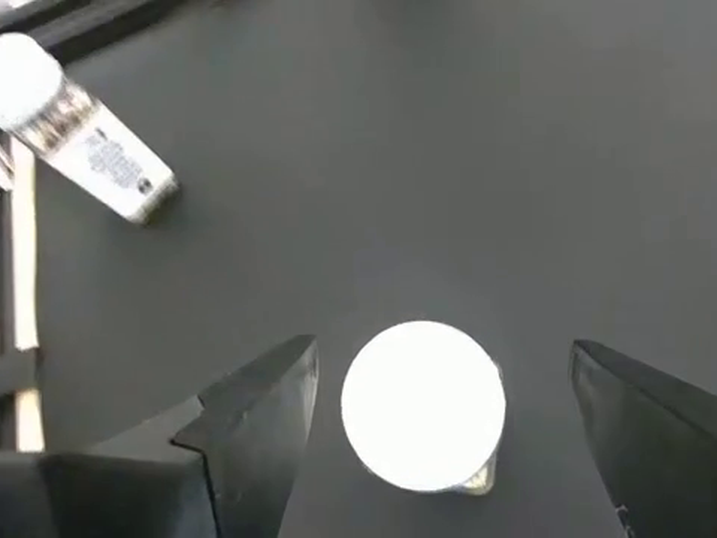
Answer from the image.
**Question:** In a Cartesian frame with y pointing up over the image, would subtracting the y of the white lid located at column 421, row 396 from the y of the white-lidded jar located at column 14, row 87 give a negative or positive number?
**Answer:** positive

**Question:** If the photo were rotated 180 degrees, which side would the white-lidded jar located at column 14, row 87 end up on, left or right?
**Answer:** right

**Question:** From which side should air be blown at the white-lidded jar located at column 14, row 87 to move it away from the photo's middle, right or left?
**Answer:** right

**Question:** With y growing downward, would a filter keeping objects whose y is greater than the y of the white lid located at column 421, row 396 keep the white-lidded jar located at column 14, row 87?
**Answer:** no

